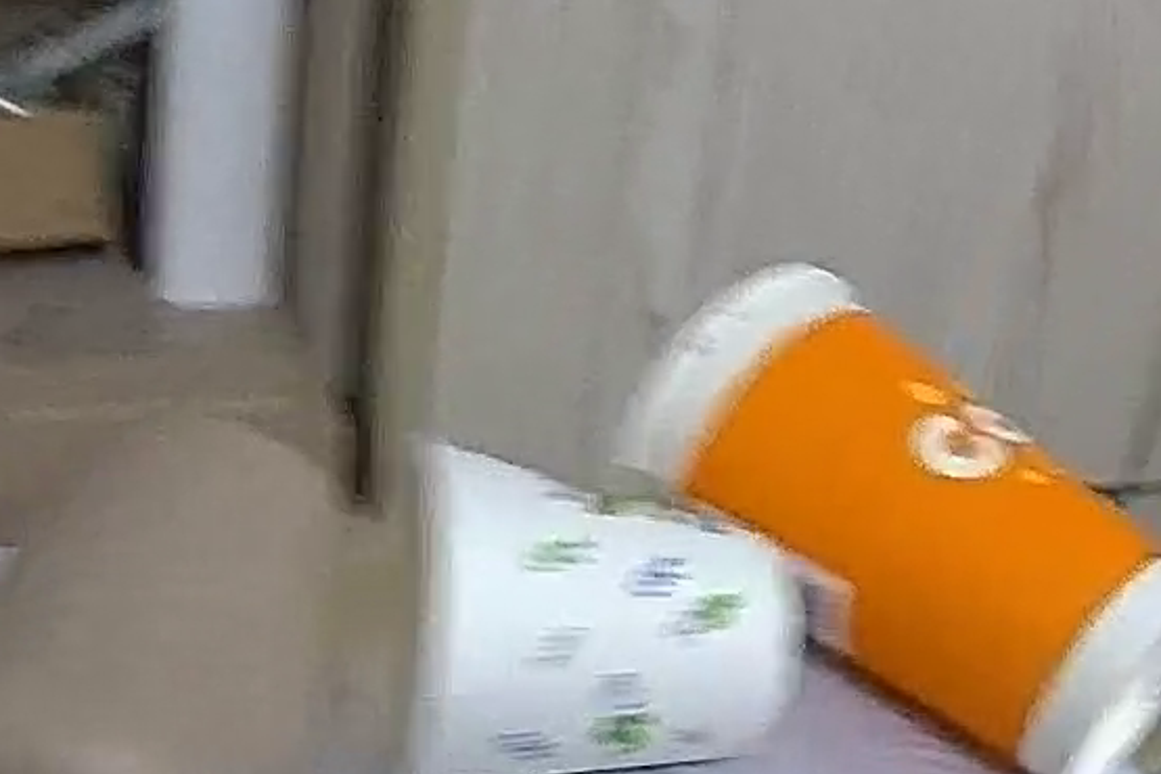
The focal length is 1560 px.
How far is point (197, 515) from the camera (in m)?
0.276
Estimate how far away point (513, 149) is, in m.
0.595
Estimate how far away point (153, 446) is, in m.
0.293
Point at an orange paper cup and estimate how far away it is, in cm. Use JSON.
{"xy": [969, 576], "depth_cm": 35.2}
